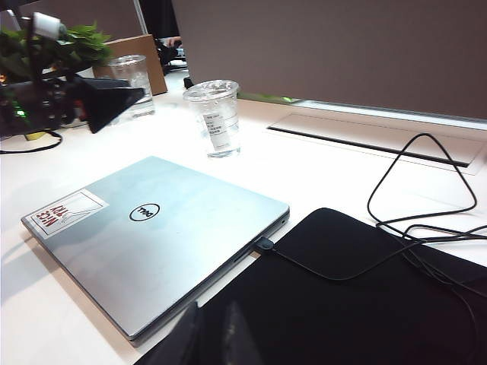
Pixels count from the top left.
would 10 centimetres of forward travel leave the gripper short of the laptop yes
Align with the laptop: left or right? left
